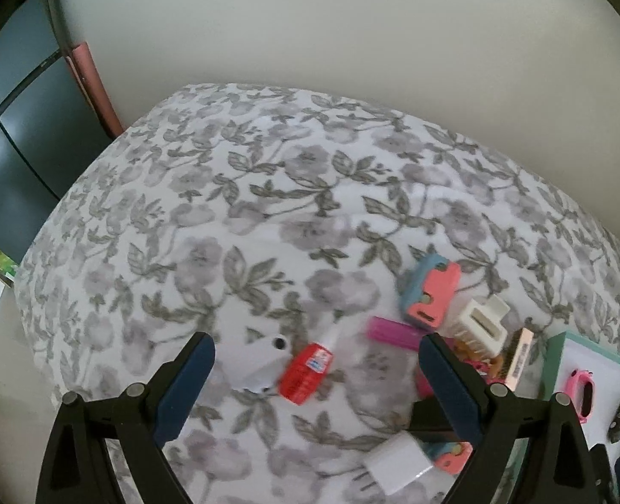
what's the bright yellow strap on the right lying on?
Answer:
the strap on the right is actually pink, and it's on a white surface with a green edge.
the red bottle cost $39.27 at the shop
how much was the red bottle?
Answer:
$39.27
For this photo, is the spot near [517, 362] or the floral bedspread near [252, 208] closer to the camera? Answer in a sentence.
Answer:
The spot near [517, 362] is in front.
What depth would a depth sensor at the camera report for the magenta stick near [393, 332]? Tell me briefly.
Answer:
Roughly 21.1 centimeters.
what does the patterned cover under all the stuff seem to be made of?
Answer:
fabric, maybe cotton
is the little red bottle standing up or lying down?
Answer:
it's lying on its side.
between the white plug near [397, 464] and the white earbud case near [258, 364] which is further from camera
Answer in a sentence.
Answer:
I'd go with the white earbud case.
